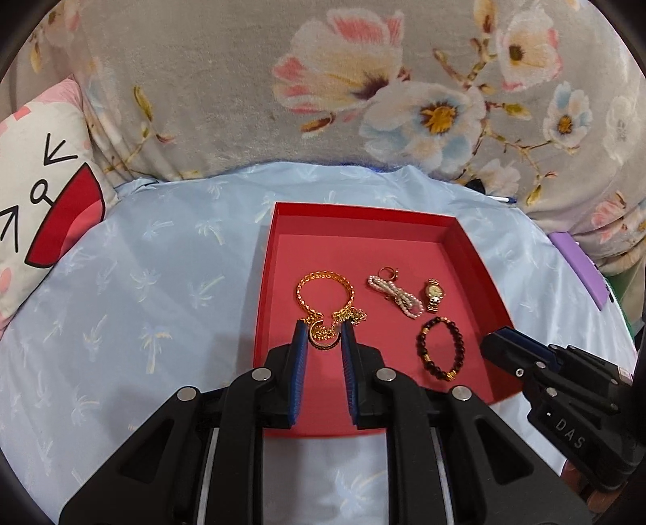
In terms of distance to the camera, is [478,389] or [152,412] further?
[478,389]

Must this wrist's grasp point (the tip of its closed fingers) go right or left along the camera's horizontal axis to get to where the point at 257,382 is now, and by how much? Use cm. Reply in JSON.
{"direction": "left", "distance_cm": 2.1}

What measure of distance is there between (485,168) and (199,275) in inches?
21.14

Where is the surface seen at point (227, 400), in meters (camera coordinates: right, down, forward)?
(-0.029, 0.042, 0.062)

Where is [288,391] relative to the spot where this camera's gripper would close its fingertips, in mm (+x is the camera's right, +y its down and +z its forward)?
(-11, 7, -58)

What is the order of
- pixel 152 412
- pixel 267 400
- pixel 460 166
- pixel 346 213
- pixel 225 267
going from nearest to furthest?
1. pixel 267 400
2. pixel 152 412
3. pixel 225 267
4. pixel 346 213
5. pixel 460 166

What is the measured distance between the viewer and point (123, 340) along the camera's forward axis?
0.185 meters

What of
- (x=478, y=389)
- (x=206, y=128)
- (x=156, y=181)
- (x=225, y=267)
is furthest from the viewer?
(x=156, y=181)

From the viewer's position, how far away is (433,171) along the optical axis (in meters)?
0.424

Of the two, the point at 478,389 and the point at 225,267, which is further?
the point at 225,267

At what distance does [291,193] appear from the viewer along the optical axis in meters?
0.351

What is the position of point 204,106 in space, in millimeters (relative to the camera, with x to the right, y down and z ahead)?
(-180, -236, 291)

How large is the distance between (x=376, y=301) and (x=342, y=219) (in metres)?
0.110

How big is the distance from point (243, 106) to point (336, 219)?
225 mm

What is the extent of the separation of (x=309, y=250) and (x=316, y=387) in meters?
0.162

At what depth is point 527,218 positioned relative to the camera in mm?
397

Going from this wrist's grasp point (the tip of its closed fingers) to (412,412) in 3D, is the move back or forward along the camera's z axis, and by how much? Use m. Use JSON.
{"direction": "back", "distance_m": 0.073}

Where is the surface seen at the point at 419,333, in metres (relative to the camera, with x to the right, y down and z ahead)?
(0.099, 0.074, 0.236)

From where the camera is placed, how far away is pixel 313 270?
278 millimetres

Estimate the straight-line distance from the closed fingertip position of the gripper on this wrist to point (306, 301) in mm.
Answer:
119

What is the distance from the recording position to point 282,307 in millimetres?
242

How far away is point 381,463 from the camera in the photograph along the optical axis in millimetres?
146

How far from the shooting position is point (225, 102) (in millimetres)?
293

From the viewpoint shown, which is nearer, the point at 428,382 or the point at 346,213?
the point at 428,382

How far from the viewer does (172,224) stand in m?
0.292

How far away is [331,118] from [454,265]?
0.282 metres

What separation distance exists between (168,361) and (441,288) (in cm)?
29.6
